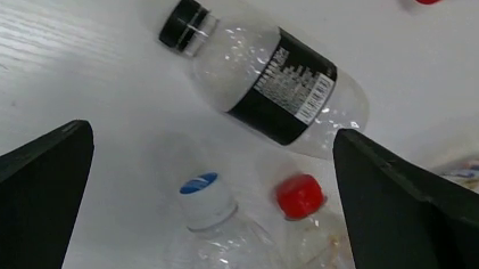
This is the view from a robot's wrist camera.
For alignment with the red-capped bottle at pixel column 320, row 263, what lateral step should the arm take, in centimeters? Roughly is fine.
About 7 centimeters to the right, I think.
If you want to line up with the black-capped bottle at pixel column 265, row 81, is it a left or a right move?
Pretty sure it's right.
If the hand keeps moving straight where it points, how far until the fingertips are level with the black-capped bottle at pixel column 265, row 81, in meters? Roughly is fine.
Estimated 0.08 meters.
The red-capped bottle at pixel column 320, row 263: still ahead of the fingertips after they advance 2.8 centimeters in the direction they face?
No.
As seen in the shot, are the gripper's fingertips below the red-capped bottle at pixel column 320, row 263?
No.
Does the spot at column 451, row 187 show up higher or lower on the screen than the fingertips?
The spot at column 451, row 187 is lower in the photo.
